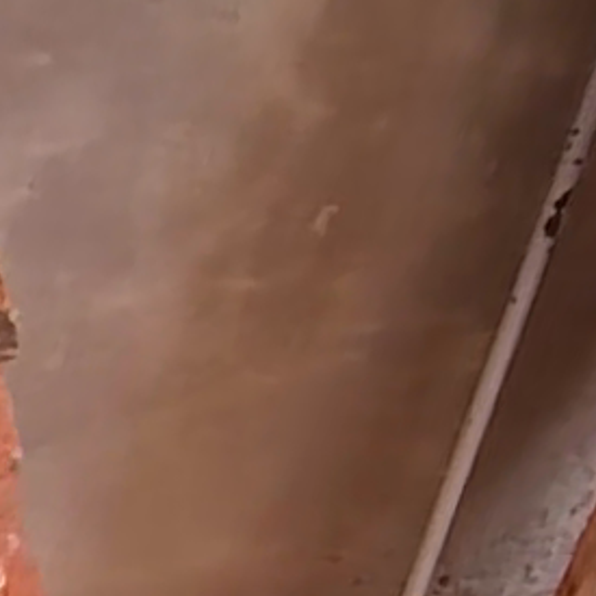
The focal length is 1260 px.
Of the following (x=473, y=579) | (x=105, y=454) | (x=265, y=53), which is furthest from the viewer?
(x=473, y=579)

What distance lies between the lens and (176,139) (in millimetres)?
882

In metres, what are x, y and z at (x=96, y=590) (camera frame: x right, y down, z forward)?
(-0.179, 0.261, 1.100)

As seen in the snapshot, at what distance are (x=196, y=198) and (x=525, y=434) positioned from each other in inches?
17.81

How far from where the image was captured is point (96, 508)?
1059mm

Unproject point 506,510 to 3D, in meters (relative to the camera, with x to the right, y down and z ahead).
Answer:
(0.205, 0.212, 1.270)

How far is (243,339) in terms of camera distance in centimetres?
102.4

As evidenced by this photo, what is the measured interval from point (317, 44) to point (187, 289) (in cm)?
21.5

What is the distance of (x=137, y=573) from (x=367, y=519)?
23.3 cm

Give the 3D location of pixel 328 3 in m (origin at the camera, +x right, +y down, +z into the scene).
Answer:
(0.019, -0.194, 0.856)

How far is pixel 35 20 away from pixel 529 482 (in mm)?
691

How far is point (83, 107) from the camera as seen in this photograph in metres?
0.85

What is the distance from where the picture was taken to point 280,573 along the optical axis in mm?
1211

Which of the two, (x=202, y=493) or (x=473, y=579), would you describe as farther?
(x=473, y=579)

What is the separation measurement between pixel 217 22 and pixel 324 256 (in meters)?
0.23

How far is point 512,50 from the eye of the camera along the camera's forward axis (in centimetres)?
93.5

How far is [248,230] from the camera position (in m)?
0.96

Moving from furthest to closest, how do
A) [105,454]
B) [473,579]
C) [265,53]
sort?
1. [473,579]
2. [105,454]
3. [265,53]

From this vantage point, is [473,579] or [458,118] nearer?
[458,118]

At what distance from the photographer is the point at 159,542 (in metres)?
1.08

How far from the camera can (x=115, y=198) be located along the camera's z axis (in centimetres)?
89.9

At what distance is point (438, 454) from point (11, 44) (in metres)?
0.55
